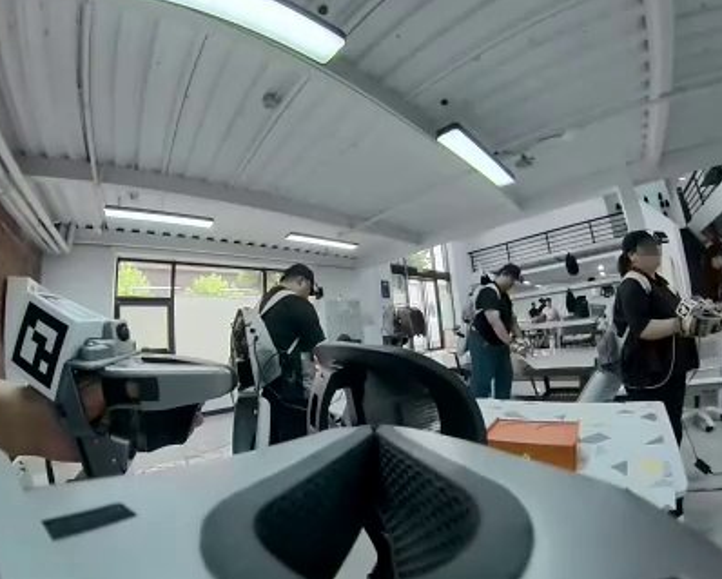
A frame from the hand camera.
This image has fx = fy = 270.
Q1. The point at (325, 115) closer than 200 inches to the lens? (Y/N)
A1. Y

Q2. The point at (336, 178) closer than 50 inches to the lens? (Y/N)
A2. N

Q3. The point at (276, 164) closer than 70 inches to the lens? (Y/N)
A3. N

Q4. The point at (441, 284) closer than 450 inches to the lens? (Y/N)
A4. Y

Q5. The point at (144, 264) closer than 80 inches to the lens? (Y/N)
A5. N

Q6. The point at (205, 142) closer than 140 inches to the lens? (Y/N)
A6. Y

